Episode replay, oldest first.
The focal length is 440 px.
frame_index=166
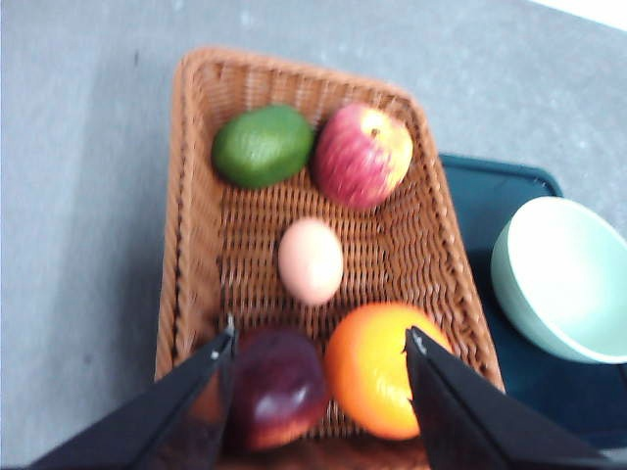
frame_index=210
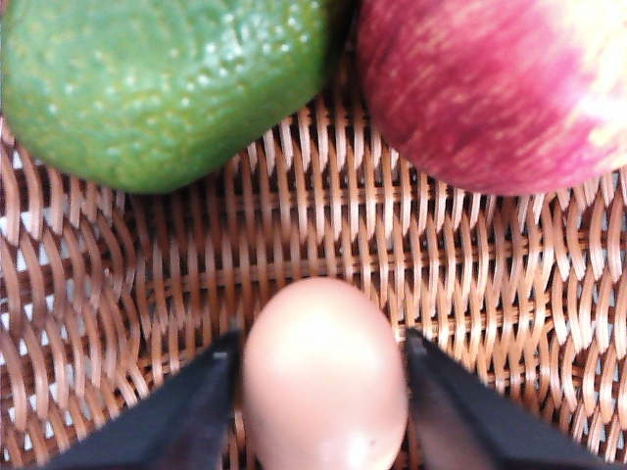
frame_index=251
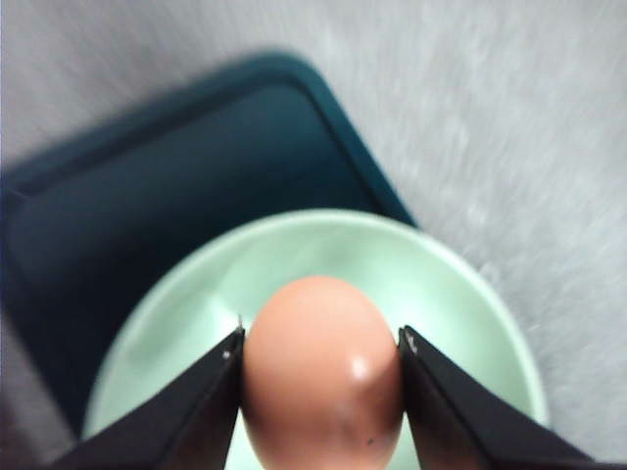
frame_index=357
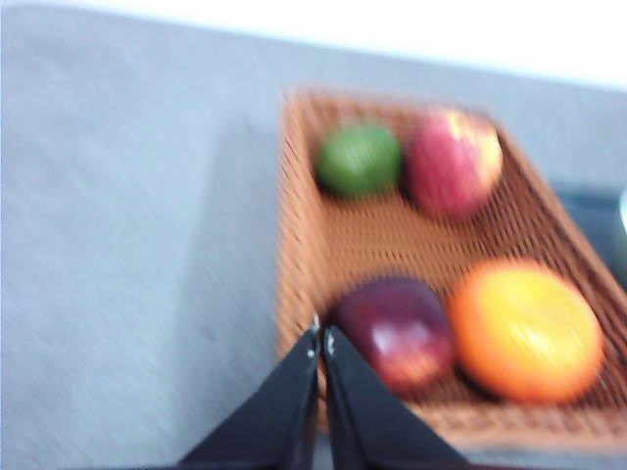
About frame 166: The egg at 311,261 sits 28.6cm from the camera.
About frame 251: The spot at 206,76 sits 20.4cm from the camera.
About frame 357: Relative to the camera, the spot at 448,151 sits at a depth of 32.9cm.
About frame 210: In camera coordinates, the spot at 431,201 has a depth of 13.9cm.
